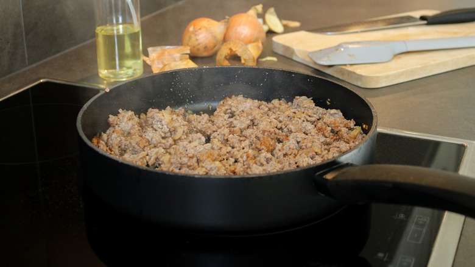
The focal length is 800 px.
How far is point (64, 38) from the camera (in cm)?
106.8
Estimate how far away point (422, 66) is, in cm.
101.3
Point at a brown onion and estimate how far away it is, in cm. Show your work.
Pixel: (204, 36)
Edge pixels: (182, 45), (227, 23)
Span in pixels = √((227 − 182)² + (45 − 23)²) = 50 px
True span ≈ 6.6 cm
Distance from the camera = focal length × true span ÷ span in pixels = 800 × 6.6 ÷ 50 = 105.6 cm
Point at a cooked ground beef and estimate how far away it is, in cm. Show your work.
Pixel: (231, 138)
Edge pixels: (92, 141), (363, 134)
Span in pixels = √((363 − 92)² + (141 − 134)²) = 271 px
True span ≈ 26.8 cm
Distance from the camera = focal length × true span ÷ span in pixels = 800 × 26.8 ÷ 271 = 79.1 cm
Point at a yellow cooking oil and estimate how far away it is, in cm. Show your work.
Pixel: (119, 52)
Edge pixels: (116, 25), (122, 80)
Span in pixels = √((122 − 116)² + (80 − 25)²) = 55 px
True span ≈ 6.7 cm
Distance from the camera = focal length × true span ÷ span in pixels = 800 × 6.7 ÷ 55 = 97.5 cm
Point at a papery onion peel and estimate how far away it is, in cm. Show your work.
Pixel: (239, 51)
Edge pixels: (216, 55), (262, 50)
Span in pixels = √((262 − 216)² + (55 − 50)²) = 46 px
True span ≈ 5.8 cm
Distance from the camera = focal length × true span ÷ span in pixels = 800 × 5.8 ÷ 46 = 100.9 cm
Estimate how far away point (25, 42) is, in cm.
99.6
